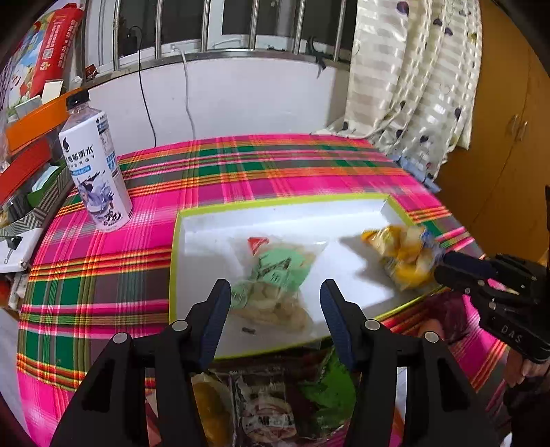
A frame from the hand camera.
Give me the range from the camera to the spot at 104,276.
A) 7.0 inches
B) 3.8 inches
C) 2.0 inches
A)
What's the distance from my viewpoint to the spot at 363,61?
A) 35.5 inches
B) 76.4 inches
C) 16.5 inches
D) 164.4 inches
C)
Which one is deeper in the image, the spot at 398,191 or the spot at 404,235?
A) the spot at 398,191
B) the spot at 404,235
A)
